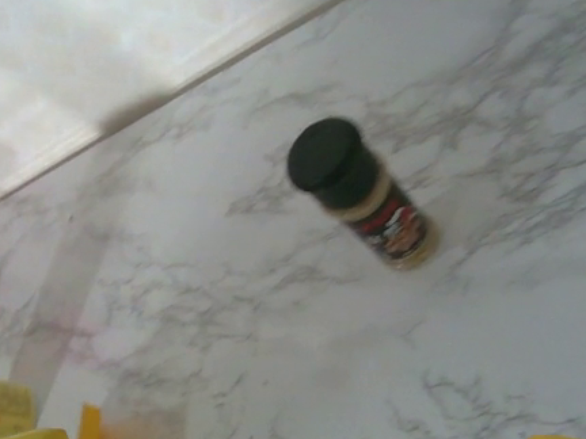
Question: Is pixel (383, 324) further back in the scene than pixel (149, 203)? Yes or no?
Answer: No.

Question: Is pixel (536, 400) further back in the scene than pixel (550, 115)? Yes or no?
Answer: No.

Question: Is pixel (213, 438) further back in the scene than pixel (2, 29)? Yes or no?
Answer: No.

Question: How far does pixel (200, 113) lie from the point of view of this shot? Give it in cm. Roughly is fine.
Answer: 52

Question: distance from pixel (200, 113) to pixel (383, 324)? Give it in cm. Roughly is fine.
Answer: 30

